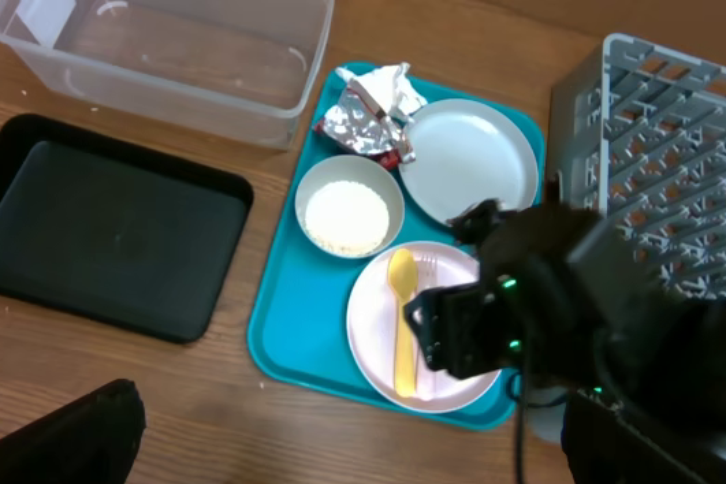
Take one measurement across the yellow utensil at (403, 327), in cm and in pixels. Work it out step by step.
Actual span: about 16.2 cm
Edge pixels: (403, 249), (403, 397)
Span in the image = 397 - 249 = 148 px
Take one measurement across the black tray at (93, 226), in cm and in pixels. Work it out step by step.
Actual span: about 19.2 cm
Edge pixels: (64, 310), (115, 140)
Span in the image = sqrt((115 - 64)^2 + (310 - 140)^2) = 177 px
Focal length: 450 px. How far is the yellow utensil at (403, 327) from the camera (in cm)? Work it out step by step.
Distance from the camera = focal length * actual span / span in the image = 450 * 16.2 / 148 = 49.3 cm
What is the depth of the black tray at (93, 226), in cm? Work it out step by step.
Distance from the camera = focal length * actual span / span in the image = 450 * 19.2 / 177 = 48.8 cm
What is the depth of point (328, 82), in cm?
56.8
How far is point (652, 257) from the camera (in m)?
0.568
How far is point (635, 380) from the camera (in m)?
0.222
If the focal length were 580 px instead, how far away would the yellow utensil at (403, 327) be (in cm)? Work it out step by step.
Distance from the camera = focal length * actual span / span in the image = 580 * 16.2 / 148 = 63.5 cm
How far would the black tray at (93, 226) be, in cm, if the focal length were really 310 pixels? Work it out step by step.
Distance from the camera = focal length * actual span / span in the image = 310 * 19.2 / 177 = 33.6 cm
